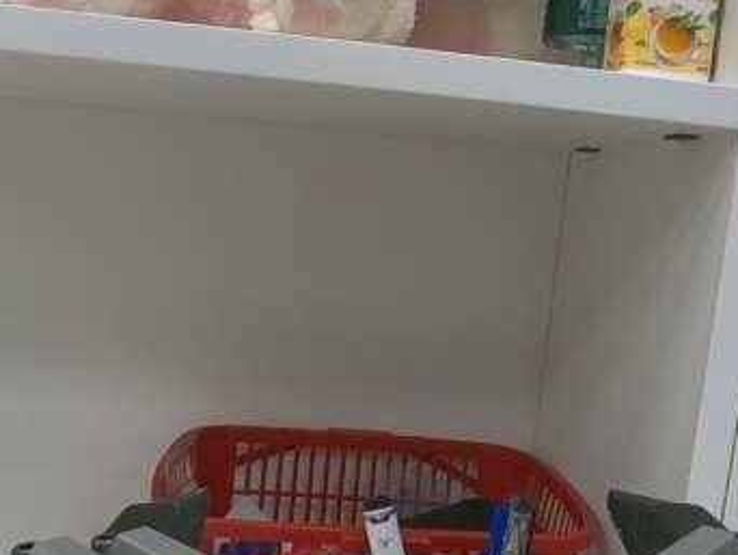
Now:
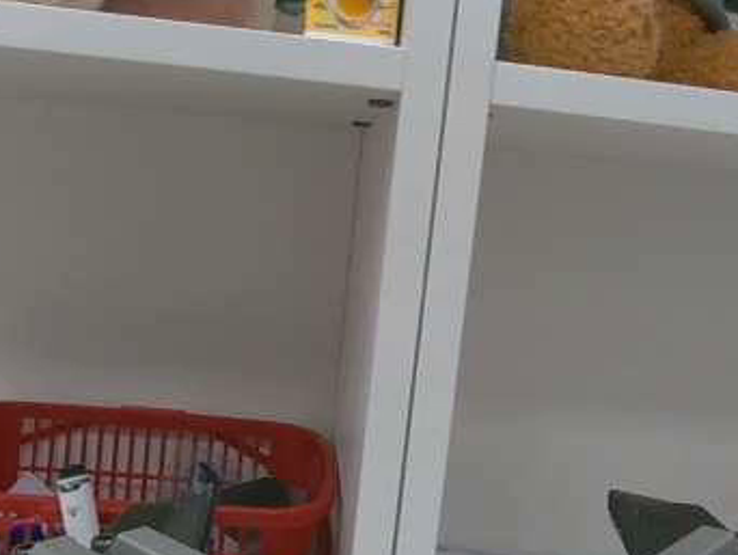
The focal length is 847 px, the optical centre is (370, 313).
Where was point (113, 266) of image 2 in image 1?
[325, 290]
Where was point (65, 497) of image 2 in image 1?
[375, 528]
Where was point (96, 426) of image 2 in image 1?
[307, 448]
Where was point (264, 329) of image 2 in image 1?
[470, 350]
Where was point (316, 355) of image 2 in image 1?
[520, 375]
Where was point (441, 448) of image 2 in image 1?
out of view
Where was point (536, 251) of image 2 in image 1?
hidden
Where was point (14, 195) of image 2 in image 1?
[229, 220]
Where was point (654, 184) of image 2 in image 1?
out of view
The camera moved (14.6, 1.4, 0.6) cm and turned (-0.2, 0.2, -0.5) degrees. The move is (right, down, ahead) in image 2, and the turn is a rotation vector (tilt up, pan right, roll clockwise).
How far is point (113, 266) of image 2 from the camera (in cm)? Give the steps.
Match in image 1: (325, 290)
Lens distortion: small
Without the rotation = (325, 290) rotated by (0.2, -0.2, 0.5) degrees = (322, 287)
Parallax in x = 322 - 113 = 209 px
Pixels from centre = 322 - 370 = -48 px
Depth = (focal length × move right - pixels from centre × move ahead) / parallax = (847 × 14.6 - (-48) × 0.6) / 209 = (12366.2 - (-28.8)) / 209 = 12395 / 209 = 59.3 cm
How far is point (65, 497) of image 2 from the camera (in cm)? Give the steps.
Match in image 1: (375, 528)
Lens distortion: small
Without the rotation = (375, 528) rotated by (0.2, -0.2, 0.5) degrees = (370, 525)
Parallax in x = 370 - 65 = 305 px
Pixels from centre = 370 - 370 = 0 px
Depth = (focal length × move right - pixels from centre × move ahead) / parallax = (847 × 14.6 - 0 × 0.6) / 305 = (12366.2 - 0) / 305 = 12366.2 / 305 = 40.5 cm
